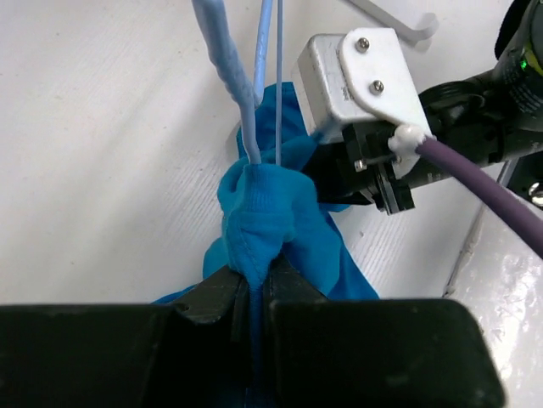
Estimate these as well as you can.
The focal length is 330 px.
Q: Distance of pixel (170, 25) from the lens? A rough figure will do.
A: About 0.40 metres.
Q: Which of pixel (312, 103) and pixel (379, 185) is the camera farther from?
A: Pixel (379, 185).
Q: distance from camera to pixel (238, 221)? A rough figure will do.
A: Pixel (238, 221) sits about 0.10 metres away.
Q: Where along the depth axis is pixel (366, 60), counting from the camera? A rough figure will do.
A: Maybe 0.14 metres.
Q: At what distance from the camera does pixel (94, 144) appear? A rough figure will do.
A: 0.37 metres.
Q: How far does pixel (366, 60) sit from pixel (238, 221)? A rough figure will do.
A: It comes to 0.09 metres.
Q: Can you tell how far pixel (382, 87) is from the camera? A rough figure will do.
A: 0.13 metres, roughly.
